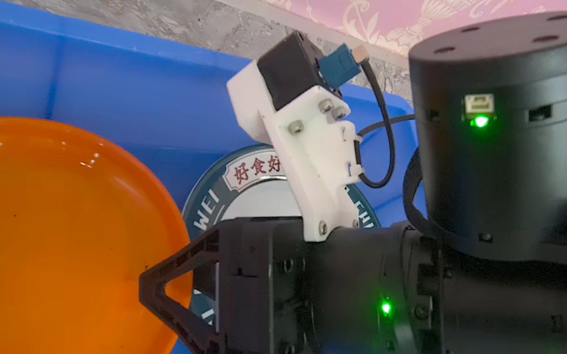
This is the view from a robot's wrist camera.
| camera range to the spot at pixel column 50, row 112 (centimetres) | 26 |
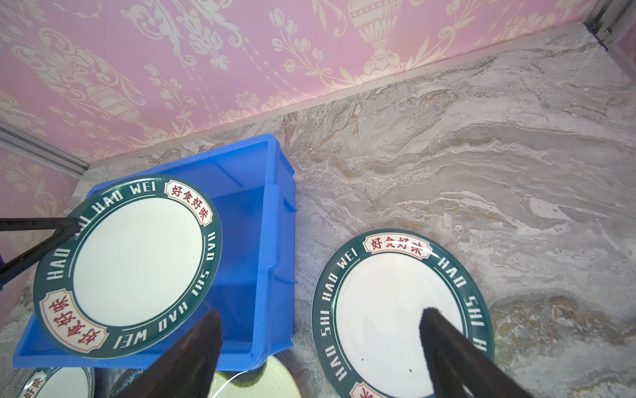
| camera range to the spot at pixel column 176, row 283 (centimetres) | 24 |
